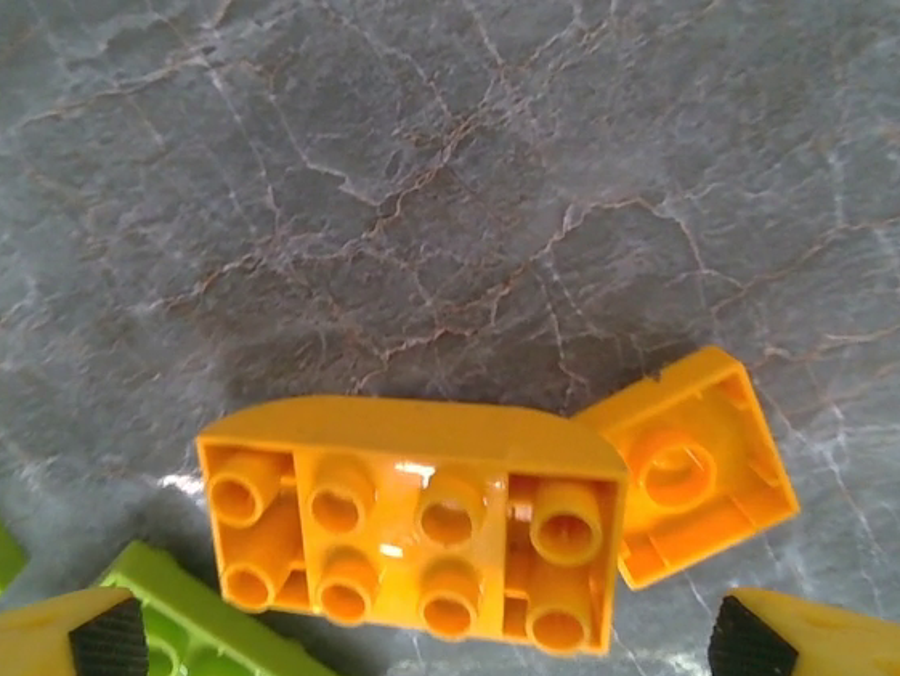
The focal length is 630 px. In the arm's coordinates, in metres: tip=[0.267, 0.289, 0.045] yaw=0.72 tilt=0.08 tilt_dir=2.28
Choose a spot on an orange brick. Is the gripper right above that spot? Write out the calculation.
Orange brick: at (409, 538)
Where the gripper would land: (427, 615)
Error right in the image ≈ -0.002 m
Error up in the image ≈ 0.011 m
Image right, in the arm's axes = (cos(yaw), sin(yaw)) = (cos(0.72), sin(0.72)) = (0.752, 0.659)
Image up, in the arm's axes = (-sin(yaw), cos(yaw)) = (-0.659, 0.752)
Move = error right * image right + error up * image up = -0.002 * (0.752, 0.659) + 0.011 * (-0.659, 0.752) = (-0.009, 0.007) m
Goal = tip + move = (0.267, 0.289) + (-0.009, 0.007) = (0.258, 0.296) m
Length of the move = sqrt((-0.009)^2 + 0.007^2) = 0.011 m
Lined up (within 0.02 m)? 0.011 < 0.02, so yes
